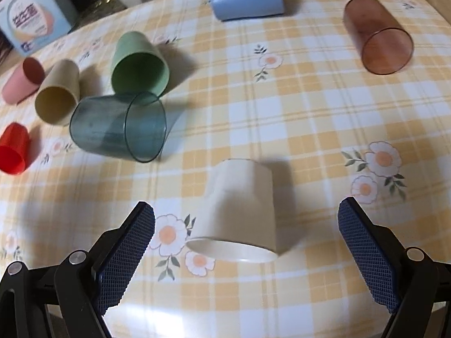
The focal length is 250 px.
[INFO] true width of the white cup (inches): 2.1
